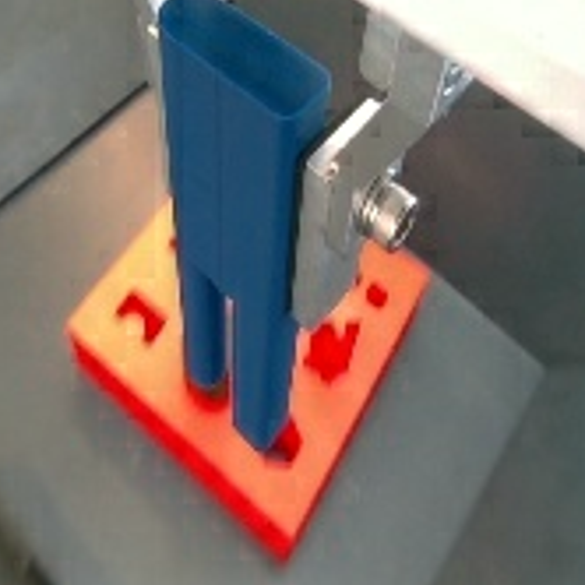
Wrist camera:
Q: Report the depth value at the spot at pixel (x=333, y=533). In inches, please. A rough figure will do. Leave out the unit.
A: 18
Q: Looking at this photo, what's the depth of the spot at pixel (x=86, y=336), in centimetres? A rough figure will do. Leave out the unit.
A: 44
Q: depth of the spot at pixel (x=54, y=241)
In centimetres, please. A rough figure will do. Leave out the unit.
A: 54
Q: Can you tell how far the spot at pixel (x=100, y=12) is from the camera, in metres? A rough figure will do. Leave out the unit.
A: 0.62
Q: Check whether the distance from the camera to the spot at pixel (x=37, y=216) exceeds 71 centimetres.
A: no
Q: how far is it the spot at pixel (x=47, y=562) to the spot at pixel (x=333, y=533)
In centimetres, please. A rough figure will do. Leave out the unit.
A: 23
